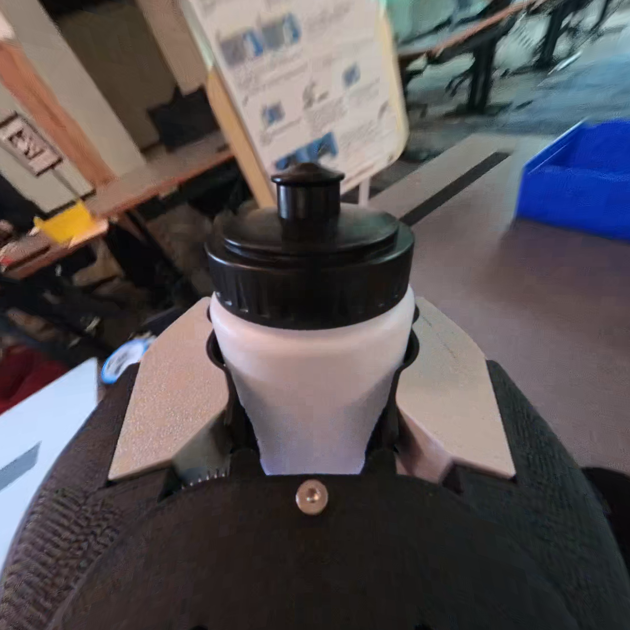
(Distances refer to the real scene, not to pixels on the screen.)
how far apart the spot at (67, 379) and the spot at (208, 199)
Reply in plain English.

A straight line from the spot at (67, 379) to the spot at (208, 199) would be 158.7 cm long.

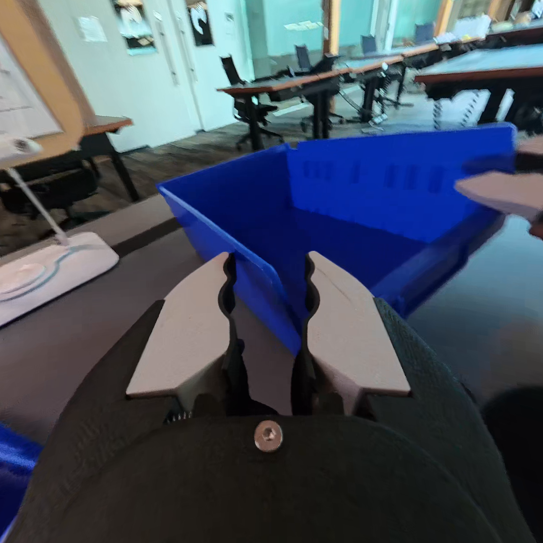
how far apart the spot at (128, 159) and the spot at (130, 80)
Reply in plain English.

A straight line from the spot at (128, 159) to the spot at (130, 80) would be 113.2 cm long.

